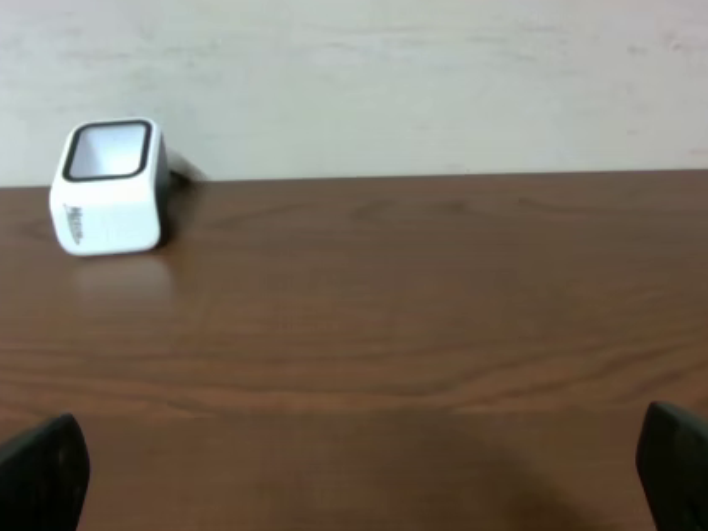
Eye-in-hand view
- Who is nearer to the camera, the point at column 705, row 87 or the point at column 641, row 492?
- The point at column 641, row 492, I think.
- Camera-to-point at column 365, row 146 range?
- It's roughly 570 mm from the lens.
- How far away does the point at column 296, row 137 sit from the point where this was shot?
- Depth: 567 mm.
- Estimate the camera's range to the point at column 424, row 347.
- Maybe 356 mm.
- Can you estimate how far the point at column 365, row 146 is from the point at column 424, row 347?
- About 280 mm.
